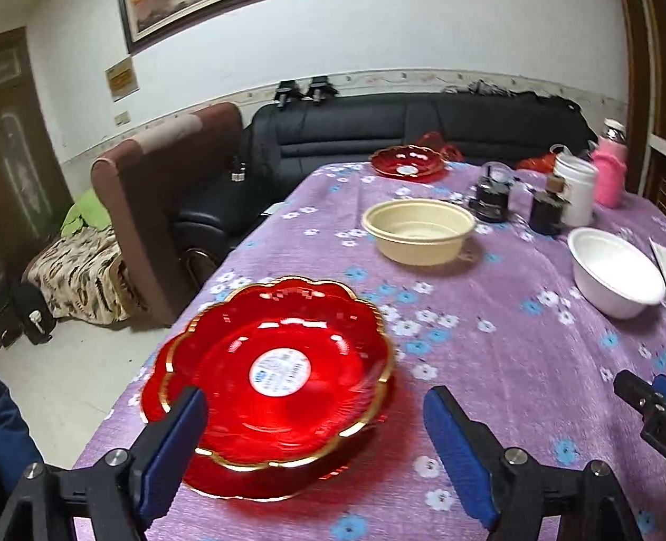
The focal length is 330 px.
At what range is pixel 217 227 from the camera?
127.3 centimetres

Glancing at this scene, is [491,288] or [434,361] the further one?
[491,288]

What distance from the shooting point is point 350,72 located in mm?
1516

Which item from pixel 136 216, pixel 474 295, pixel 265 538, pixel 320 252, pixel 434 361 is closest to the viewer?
pixel 265 538

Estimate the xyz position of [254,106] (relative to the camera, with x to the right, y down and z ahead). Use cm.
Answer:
(-45.2, -99.4, 173.2)

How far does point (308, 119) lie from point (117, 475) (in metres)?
1.63

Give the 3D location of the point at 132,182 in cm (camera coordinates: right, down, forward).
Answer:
(-77.4, -36.3, 106.6)

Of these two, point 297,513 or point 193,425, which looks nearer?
point 193,425

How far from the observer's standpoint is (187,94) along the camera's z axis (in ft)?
5.70

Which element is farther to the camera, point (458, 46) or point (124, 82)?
point (124, 82)

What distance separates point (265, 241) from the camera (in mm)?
478

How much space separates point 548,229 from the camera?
42.2cm

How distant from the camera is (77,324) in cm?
162.9

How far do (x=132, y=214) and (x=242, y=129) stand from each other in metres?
0.94

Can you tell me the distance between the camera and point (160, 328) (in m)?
1.50

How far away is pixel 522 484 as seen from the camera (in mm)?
55

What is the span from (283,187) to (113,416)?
1.46m

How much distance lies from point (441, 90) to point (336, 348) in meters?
1.69

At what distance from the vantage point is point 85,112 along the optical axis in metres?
1.89

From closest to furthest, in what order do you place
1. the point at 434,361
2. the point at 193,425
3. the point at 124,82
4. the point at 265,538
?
the point at 193,425 → the point at 265,538 → the point at 434,361 → the point at 124,82

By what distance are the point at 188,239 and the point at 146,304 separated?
16.17 inches

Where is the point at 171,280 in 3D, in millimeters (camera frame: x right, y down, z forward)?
(-739, 32, 1358)

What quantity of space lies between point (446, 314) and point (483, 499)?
0.28m
